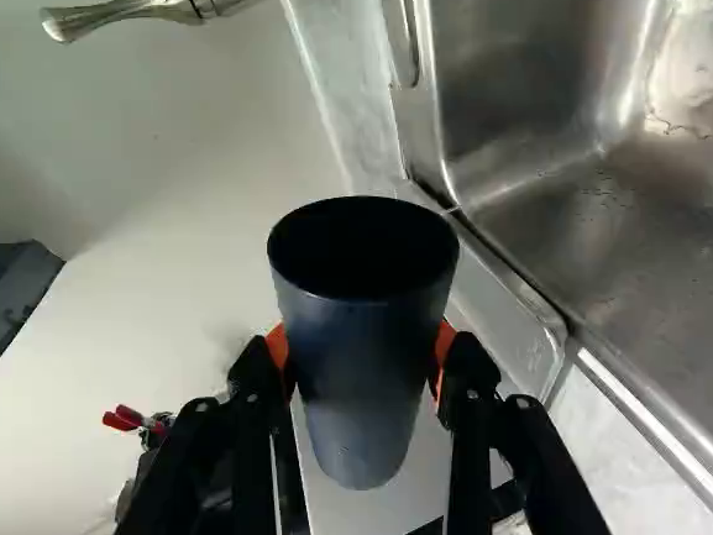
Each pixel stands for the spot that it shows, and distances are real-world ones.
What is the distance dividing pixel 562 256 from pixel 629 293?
2.15 inches

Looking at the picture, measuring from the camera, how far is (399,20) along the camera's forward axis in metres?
0.28

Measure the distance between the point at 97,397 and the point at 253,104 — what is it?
673 millimetres

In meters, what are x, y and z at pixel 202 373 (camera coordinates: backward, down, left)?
(-0.665, 0.239, 0.347)

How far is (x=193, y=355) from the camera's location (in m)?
0.62

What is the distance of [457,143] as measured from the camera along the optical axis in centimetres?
32.7

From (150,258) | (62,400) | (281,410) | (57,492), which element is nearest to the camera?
(281,410)

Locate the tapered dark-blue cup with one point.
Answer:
(355, 425)

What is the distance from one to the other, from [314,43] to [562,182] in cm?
31.5

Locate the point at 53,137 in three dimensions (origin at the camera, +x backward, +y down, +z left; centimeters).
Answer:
(-34.2, -15.2, 35.6)

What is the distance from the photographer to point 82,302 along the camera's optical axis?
477mm

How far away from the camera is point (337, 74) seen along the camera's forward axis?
1.207ft

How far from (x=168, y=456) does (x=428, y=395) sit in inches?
15.15

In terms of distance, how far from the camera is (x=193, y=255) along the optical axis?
0.48 metres

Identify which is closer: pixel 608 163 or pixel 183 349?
pixel 608 163

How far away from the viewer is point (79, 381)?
57.3cm

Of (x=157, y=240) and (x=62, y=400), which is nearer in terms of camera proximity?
(x=157, y=240)

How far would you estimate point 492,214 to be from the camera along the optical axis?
0.32m
